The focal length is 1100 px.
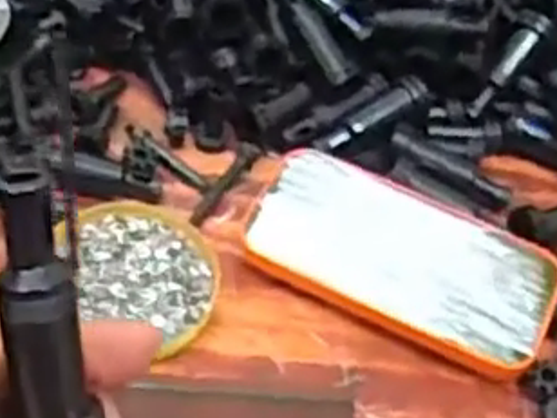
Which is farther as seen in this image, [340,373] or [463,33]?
[463,33]

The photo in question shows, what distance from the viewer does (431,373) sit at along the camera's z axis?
0.510m

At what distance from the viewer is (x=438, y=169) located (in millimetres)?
574

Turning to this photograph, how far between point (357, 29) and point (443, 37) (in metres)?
0.053

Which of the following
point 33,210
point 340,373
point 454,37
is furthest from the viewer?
point 454,37

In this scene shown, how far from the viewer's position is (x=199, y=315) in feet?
1.665

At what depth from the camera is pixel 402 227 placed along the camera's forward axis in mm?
544

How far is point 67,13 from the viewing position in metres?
0.584

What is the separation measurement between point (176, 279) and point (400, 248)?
0.109 metres

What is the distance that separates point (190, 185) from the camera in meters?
0.566

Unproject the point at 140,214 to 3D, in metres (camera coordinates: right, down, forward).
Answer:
(-0.068, 0.003, 0.541)

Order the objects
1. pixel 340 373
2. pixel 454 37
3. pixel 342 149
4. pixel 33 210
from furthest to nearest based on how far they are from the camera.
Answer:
pixel 454 37 > pixel 342 149 > pixel 340 373 > pixel 33 210

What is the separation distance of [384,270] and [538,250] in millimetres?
78

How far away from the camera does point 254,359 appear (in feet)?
1.653

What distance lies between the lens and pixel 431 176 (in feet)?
1.865

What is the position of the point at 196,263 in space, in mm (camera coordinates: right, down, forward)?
(-39, 26, 524)

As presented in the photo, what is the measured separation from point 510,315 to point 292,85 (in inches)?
6.83

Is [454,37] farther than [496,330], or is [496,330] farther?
[454,37]

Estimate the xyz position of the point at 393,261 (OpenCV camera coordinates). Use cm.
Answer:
(5.4, 2.5, 53.2)

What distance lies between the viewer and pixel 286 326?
517mm

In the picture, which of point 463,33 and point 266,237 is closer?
point 266,237

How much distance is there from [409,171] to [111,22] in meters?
0.185

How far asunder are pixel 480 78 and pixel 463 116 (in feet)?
0.074
